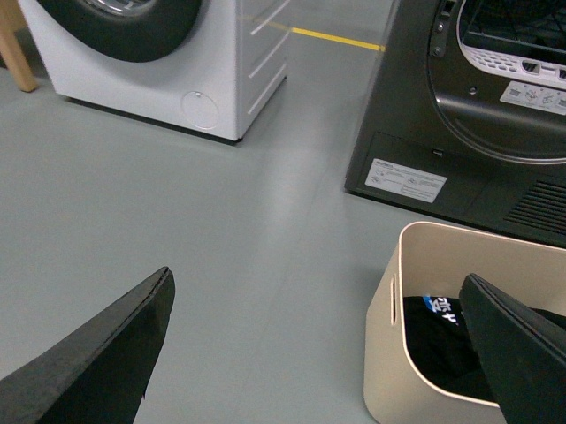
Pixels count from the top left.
Q1. Camera-to-pixel [190, 143] range?
Options: 25.1 centimeters | 12.4 centimeters | 102.5 centimeters | 50.7 centimeters
A1. 102.5 centimeters

Q2. Check whether the distance from the camera to pixel [363, 138] exceeds 200 centimeters.
Options: No | Yes
A2. No

Q3. I'm trying to figure out if pixel [490, 76] or pixel [222, 32] is closer to the camera. Which?
Options: pixel [222, 32] | pixel [490, 76]
A3. pixel [490, 76]

Q4. Under 200 centimeters from the camera, pixel [314, 229]?
Options: No | Yes
A4. Yes

Q5. Is distance camera to pixel [429, 79] smaller than 200 centimeters?
Options: Yes | No
A5. Yes

Q6. Please estimate how far pixel [222, 32] lies from pixel [429, 79].
Options: 78.4 centimeters | 126.8 centimeters | 30.0 centimeters | 48.5 centimeters
A6. 48.5 centimeters

